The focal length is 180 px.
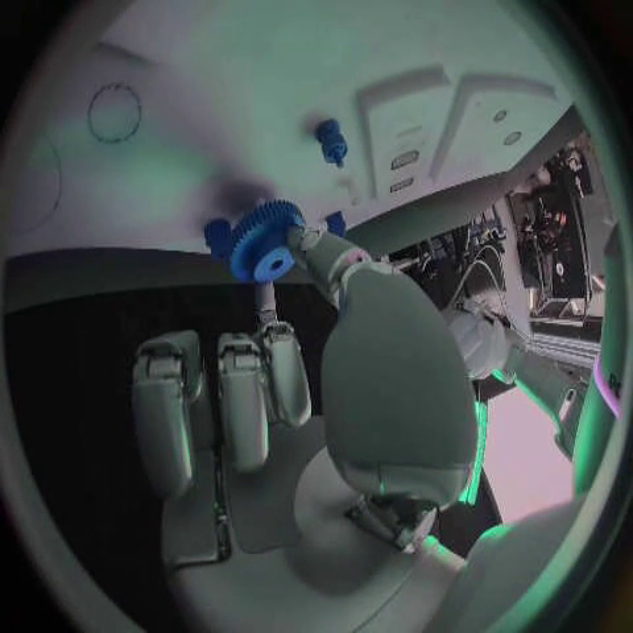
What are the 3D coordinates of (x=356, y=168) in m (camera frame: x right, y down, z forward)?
(0.036, -0.093, 0.119)

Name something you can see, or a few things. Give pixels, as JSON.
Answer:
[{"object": "gear", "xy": [269, 240]}]

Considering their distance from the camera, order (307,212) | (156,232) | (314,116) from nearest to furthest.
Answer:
(314,116) < (156,232) < (307,212)

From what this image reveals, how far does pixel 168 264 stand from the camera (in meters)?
0.153

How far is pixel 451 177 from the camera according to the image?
14.4 cm

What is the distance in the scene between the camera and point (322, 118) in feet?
0.233

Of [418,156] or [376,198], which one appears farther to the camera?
[376,198]

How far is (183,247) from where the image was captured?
0.126 m

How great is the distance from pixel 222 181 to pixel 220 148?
0.88 inches

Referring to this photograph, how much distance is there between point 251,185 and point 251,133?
0.037 meters

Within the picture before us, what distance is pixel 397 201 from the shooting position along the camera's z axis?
188mm

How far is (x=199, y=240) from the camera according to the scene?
13.1cm

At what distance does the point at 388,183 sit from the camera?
0.146m

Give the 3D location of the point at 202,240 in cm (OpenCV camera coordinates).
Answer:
(-9.4, -5.2, 13.2)

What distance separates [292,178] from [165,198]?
0.275 ft

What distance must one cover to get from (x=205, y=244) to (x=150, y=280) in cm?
9.4

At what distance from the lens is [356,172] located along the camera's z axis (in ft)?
0.407

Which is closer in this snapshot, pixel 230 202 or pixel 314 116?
pixel 314 116
